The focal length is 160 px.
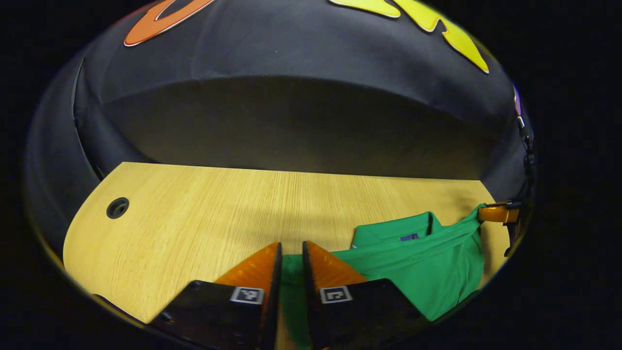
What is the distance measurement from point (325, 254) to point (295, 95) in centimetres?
17.5

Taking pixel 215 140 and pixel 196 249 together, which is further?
pixel 215 140

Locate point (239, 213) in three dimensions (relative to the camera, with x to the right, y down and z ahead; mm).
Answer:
(-92, 55, 180)

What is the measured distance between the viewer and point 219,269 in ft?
0.394

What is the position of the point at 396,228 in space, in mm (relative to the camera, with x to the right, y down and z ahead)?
(114, 79, 172)

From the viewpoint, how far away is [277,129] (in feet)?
0.570

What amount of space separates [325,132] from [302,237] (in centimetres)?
14.3

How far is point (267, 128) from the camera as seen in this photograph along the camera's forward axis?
17.2 centimetres

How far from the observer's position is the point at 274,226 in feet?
0.565

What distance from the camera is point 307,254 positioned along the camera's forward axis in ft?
0.381

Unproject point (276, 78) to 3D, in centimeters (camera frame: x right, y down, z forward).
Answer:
(-3.4, -11.2, 12.3)

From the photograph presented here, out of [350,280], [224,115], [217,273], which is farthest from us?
[224,115]

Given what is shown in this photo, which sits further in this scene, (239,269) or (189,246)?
(189,246)

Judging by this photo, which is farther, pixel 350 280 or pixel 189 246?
pixel 189 246

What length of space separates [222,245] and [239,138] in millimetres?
155

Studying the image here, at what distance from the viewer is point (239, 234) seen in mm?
158

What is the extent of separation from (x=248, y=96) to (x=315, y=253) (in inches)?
7.48

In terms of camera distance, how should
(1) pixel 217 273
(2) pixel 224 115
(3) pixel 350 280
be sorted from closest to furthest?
(3) pixel 350 280
(1) pixel 217 273
(2) pixel 224 115

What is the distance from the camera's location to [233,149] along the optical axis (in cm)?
19.8

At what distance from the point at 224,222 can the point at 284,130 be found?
15.2 centimetres

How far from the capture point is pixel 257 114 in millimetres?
157

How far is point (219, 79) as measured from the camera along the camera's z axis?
11.6 cm

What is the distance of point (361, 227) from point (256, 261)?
0.432 ft
